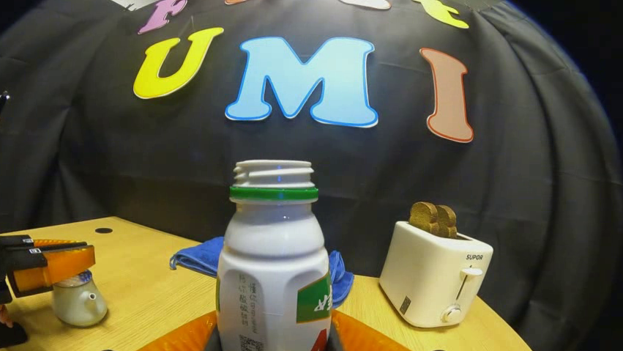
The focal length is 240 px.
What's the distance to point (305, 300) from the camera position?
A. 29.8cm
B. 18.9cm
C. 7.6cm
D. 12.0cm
C. 7.6cm
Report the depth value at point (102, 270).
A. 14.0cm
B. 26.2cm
B. 26.2cm
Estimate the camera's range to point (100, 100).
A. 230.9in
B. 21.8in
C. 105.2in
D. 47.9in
B. 21.8in
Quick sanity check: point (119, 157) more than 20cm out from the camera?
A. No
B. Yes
B. Yes
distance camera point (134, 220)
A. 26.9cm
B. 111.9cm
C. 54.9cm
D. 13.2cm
C. 54.9cm
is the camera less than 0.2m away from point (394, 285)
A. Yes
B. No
B. No
